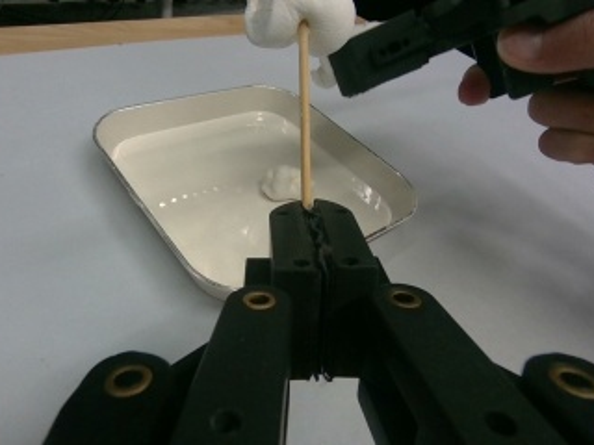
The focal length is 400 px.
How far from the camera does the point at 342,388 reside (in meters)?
0.17

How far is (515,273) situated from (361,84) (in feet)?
0.49

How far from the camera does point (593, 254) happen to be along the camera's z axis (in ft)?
0.92

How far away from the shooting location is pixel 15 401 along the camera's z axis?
0.13 meters

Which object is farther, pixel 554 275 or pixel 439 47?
pixel 554 275

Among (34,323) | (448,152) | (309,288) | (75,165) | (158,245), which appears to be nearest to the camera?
(309,288)

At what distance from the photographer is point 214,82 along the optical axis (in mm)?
324

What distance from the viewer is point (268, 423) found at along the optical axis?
0.156 ft

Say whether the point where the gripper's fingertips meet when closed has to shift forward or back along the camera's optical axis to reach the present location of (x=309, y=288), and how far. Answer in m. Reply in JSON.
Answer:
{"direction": "back", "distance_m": 0.035}

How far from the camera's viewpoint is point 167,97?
0.961 feet

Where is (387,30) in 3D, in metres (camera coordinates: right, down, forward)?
(0.039, -0.083, 0.177)

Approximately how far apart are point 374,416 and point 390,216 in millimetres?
186

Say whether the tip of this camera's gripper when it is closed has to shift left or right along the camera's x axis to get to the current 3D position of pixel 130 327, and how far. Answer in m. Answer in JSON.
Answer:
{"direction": "left", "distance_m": 0.070}

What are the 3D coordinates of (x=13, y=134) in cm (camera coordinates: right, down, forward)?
(-16.7, -5.2, 22.5)

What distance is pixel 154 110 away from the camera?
0.25 metres

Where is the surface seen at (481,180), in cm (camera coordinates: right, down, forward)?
(13.9, -3.1, 31.3)

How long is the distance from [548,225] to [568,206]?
0.130 feet

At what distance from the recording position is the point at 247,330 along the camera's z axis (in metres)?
0.06

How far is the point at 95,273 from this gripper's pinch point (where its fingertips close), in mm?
112

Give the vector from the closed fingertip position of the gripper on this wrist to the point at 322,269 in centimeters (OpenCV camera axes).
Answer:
(0.3, 0.2, -3.3)

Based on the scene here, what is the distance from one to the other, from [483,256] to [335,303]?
20.0 cm

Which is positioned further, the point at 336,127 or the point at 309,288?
the point at 336,127

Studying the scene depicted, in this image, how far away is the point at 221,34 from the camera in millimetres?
438

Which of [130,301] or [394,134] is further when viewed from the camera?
[394,134]

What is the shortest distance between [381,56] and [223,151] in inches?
4.67

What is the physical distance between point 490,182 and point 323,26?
0.21m

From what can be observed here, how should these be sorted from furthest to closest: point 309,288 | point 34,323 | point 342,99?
point 342,99, point 34,323, point 309,288
